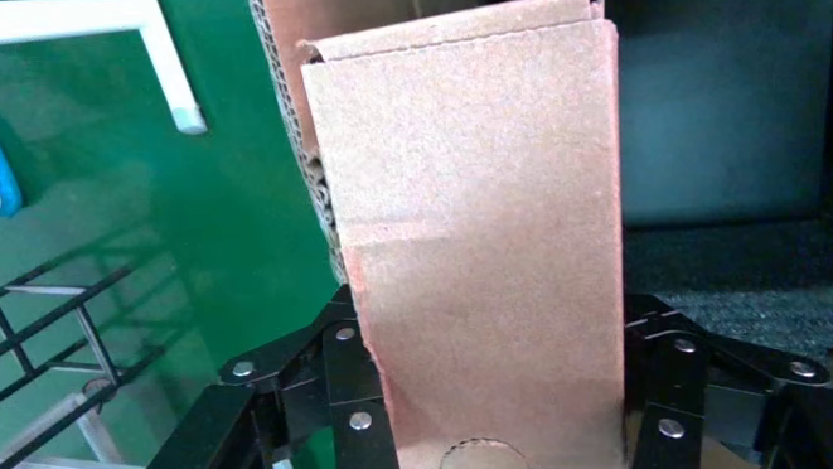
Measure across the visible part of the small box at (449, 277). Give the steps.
Actual size ≈ 5.6 cm
Edges: (352, 296), (621, 246)
Size in the image = √((621 - 352)² + (296 - 246)²) = 274 px
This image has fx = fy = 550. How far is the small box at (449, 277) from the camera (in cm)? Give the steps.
Depth = focal length × actual size / size in the image = 550 × 5.6 / 274 = 11.2 cm
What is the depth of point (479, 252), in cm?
10.9
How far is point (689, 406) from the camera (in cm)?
10.1
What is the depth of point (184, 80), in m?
1.190
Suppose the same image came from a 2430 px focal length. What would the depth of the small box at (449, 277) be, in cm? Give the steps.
Depth = focal length × actual size / size in the image = 2430 × 5.6 / 274 = 49.7 cm
